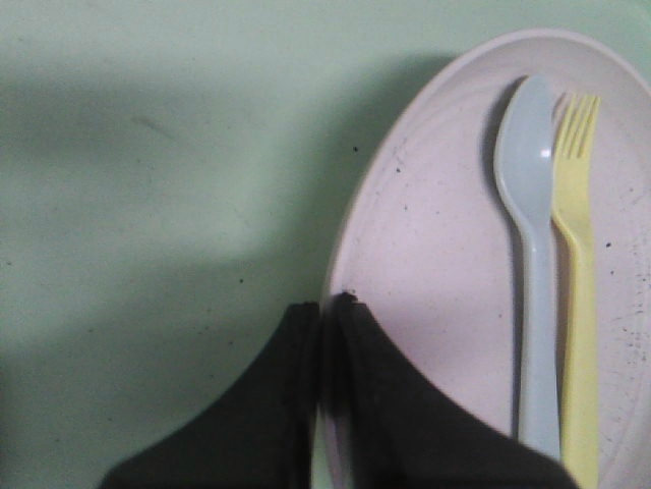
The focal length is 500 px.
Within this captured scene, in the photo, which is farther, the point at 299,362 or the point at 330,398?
the point at 330,398

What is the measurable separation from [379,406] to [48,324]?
100 mm

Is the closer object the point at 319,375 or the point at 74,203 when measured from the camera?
the point at 319,375

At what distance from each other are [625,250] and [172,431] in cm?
20.0

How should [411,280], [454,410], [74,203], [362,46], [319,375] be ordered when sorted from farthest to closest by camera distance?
[362,46]
[411,280]
[74,203]
[319,375]
[454,410]

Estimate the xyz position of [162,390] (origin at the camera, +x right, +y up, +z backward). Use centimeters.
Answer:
(-4.7, -4.8, -14.2)

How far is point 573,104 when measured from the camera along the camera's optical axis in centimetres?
20.4

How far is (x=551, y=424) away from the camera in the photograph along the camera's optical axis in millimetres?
192

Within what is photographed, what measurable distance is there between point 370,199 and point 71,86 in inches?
3.73

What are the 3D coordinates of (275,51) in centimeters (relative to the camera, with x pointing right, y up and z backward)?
(-1.8, 6.1, -17.8)

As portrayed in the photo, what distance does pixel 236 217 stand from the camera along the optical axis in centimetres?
16.1

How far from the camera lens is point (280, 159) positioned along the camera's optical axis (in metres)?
0.172

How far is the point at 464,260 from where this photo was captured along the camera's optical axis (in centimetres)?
18.3

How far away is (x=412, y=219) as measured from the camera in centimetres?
17.3

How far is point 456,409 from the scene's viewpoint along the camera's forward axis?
0.074 m

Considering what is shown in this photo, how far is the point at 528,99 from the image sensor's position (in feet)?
0.629

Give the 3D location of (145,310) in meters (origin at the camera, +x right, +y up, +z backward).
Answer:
(-0.052, -0.025, -0.144)

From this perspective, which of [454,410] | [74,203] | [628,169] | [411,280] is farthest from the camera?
[628,169]

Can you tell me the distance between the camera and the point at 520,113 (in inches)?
7.50

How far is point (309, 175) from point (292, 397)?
108 millimetres

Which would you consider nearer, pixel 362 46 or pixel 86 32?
pixel 86 32

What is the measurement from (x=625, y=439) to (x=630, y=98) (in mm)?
145

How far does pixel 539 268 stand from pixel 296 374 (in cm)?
13.7
